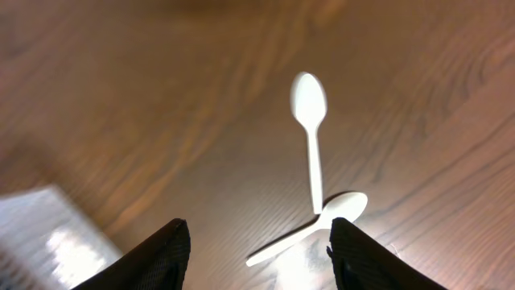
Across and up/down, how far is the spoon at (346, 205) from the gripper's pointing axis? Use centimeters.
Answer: 11.0 centimeters right / 12.9 centimeters down
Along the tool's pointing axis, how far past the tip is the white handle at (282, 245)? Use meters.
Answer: 0.176 meters
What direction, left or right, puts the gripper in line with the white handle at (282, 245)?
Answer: Right
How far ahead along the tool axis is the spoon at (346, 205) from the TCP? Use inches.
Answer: 7.3 inches
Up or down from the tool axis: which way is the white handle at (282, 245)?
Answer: Down
